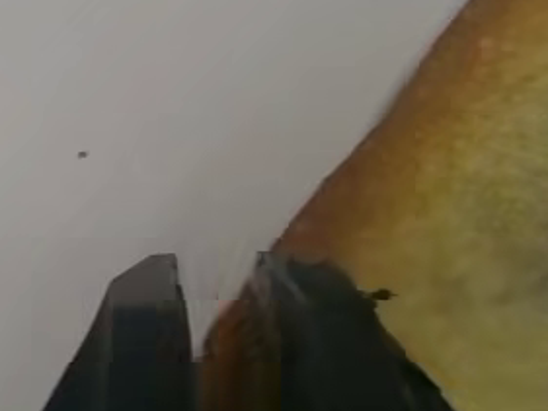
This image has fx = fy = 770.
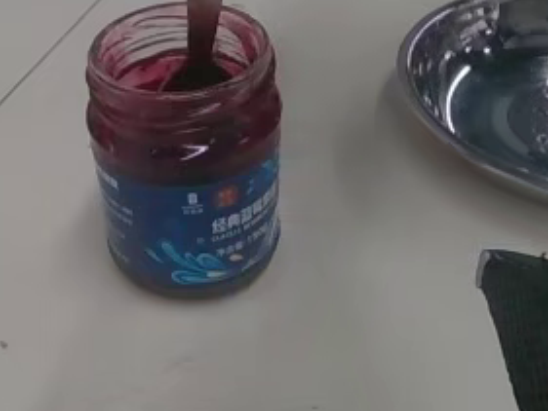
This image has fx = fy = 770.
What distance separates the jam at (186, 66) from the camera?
About 23.4 cm.
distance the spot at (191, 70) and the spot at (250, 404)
Estimated: 10.2 cm.
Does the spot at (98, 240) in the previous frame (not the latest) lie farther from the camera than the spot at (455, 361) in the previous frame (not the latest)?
Yes
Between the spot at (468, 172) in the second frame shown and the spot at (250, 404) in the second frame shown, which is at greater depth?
The spot at (468, 172) in the second frame shown is farther.
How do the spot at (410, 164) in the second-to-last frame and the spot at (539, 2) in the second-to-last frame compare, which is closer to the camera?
Should be the spot at (410, 164) in the second-to-last frame.
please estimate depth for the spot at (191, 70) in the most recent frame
Somewhere near 23.3 cm.
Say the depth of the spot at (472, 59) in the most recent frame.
34.6 cm or so.
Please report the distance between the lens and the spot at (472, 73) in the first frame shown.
Approximately 13.3 cm.
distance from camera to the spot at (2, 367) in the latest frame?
It's about 24.2 cm away.
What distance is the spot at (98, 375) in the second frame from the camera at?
About 24.0 cm from the camera.
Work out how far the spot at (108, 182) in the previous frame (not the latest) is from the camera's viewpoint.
Depth: 14.8 cm.
